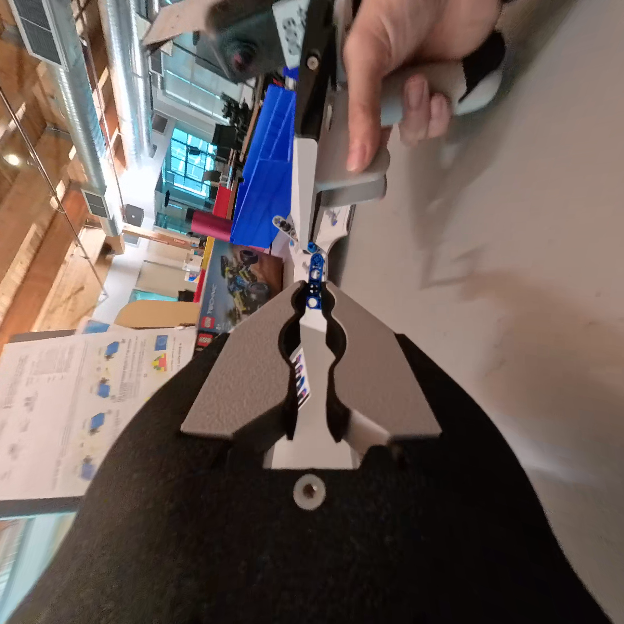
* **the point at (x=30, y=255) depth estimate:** 171.9 inches.
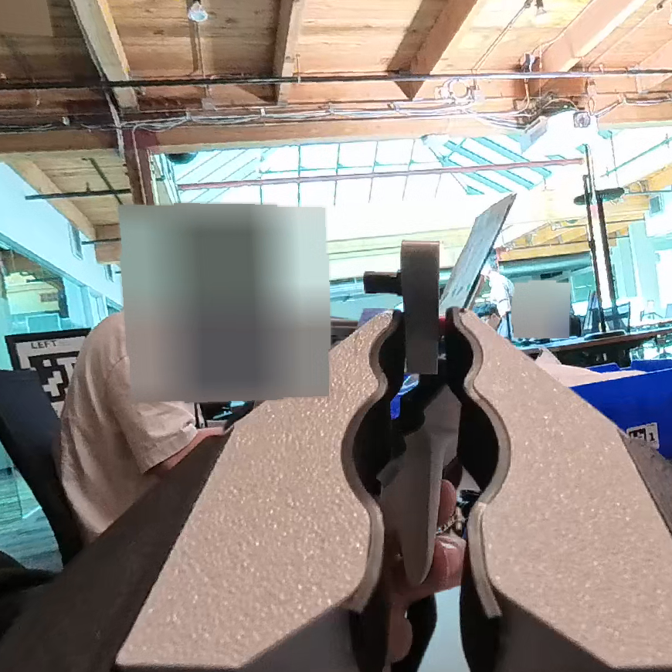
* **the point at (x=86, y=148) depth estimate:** 211.6 inches.
